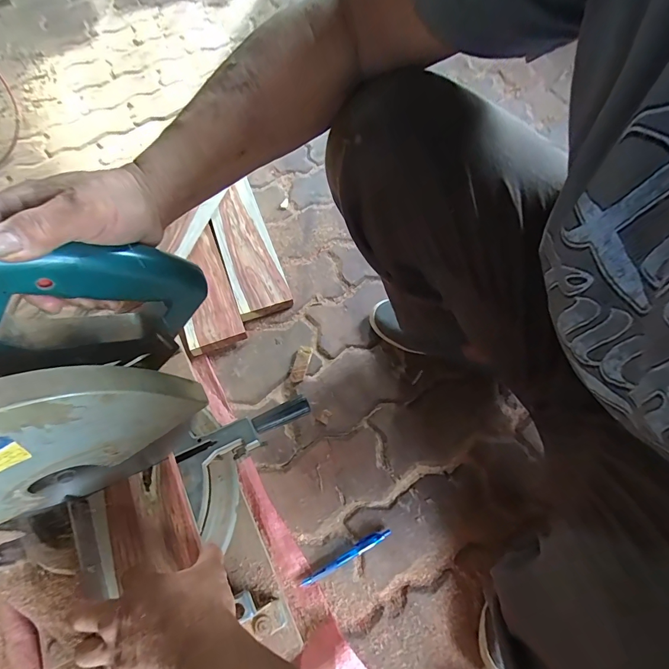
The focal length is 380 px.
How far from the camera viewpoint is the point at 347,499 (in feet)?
1.775

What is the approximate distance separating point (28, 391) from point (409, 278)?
330 mm

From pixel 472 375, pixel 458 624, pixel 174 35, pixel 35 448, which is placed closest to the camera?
pixel 35 448

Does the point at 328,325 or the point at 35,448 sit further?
the point at 328,325

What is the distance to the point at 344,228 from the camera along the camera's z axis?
811 millimetres

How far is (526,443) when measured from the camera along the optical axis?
1.992 feet

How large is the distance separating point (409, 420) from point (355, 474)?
123 millimetres

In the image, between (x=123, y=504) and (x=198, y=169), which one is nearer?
(x=198, y=169)

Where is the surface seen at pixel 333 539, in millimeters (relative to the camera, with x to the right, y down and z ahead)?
(-2, 292, 512)

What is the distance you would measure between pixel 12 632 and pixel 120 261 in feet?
1.670

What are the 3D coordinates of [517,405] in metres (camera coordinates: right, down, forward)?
(0.295, 0.120, 0.636)

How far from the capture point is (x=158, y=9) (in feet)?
3.887

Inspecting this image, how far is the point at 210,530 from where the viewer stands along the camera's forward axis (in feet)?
1.428

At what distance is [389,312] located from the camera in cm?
66.6

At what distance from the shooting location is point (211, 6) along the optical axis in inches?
48.52

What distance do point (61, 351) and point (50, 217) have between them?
0.126 meters

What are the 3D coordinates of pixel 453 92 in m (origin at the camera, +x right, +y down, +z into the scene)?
(0.095, -0.194, 0.335)

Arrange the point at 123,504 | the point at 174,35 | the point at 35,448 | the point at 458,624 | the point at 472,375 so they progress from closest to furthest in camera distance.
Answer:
the point at 35,448, the point at 123,504, the point at 458,624, the point at 472,375, the point at 174,35

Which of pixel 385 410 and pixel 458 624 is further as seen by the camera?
pixel 385 410

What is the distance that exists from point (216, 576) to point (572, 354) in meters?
0.363

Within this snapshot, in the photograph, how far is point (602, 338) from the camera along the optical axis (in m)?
0.274

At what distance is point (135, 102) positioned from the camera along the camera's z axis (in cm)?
98.0

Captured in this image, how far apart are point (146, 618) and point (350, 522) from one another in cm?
30.1
